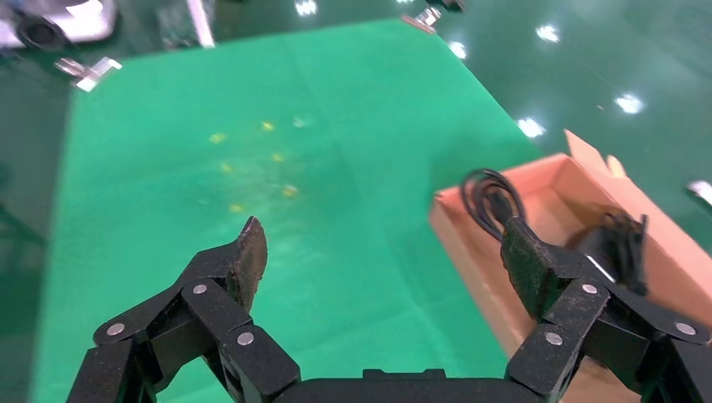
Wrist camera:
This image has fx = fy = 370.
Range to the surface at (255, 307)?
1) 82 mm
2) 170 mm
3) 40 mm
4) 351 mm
4)
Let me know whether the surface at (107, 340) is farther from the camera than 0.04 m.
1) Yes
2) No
1)
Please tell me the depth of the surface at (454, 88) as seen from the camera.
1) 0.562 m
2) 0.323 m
1)
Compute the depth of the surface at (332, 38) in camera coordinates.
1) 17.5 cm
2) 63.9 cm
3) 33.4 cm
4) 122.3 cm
2)
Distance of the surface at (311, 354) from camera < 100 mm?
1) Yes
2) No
2)
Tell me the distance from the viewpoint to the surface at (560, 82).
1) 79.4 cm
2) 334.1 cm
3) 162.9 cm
3)
